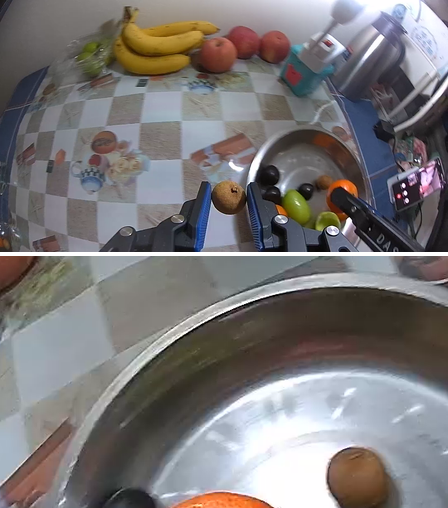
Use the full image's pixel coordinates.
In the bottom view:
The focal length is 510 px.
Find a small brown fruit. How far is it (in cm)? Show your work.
Pixel: (356, 479)
Endpoints: (331, 492), (383, 466)
Apparent span = √((383 - 331)² + (492 - 466)²) = 58 px
Physical span ≈ 2.2 cm
Distance from the camera = focal length · physical span / apparent span = 510 · 2.2 / 58 = 19.3 cm
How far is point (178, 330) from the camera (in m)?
0.225
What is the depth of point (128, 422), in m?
0.227
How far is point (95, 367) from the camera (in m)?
0.275
